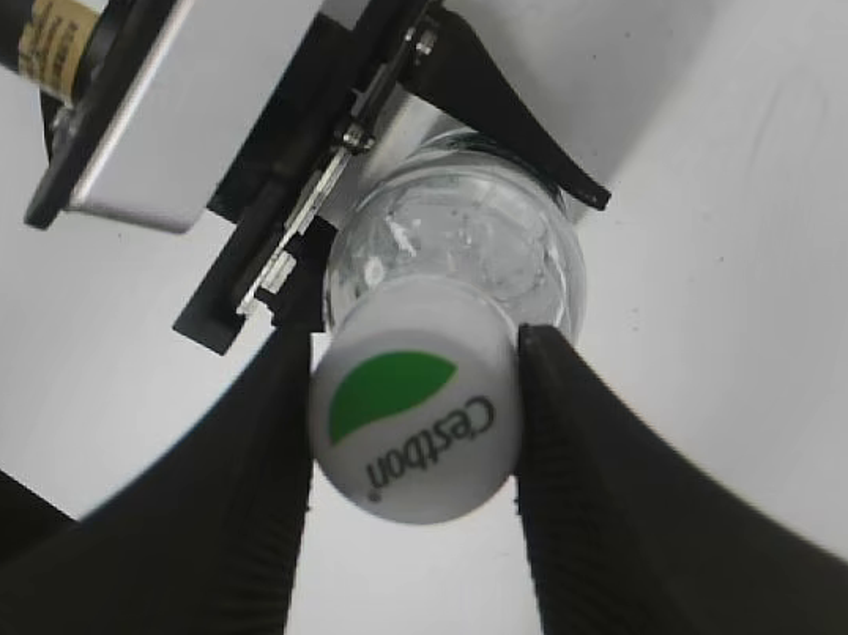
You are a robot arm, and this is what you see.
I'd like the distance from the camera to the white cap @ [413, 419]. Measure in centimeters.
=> around 10.5 cm
